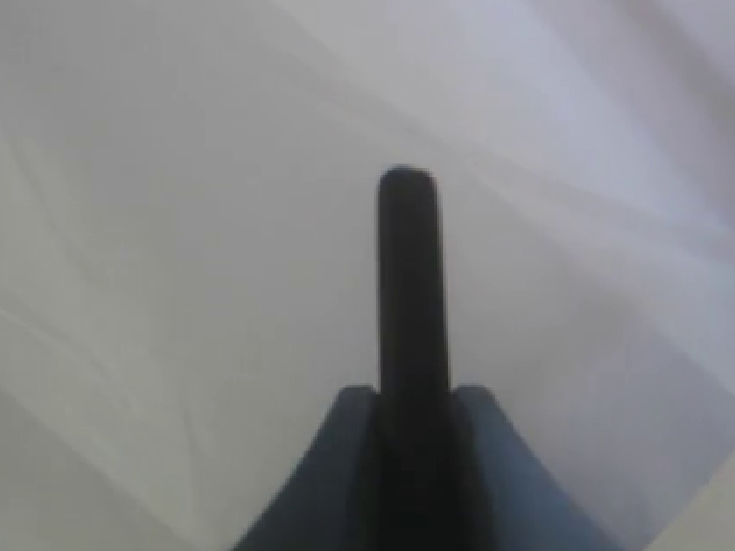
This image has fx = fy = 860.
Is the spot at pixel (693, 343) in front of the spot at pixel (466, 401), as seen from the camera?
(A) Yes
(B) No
B
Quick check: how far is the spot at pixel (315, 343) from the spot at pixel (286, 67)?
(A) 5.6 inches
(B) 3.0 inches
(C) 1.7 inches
A
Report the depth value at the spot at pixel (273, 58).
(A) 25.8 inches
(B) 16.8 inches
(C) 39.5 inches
B
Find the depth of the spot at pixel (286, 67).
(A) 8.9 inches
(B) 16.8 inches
B
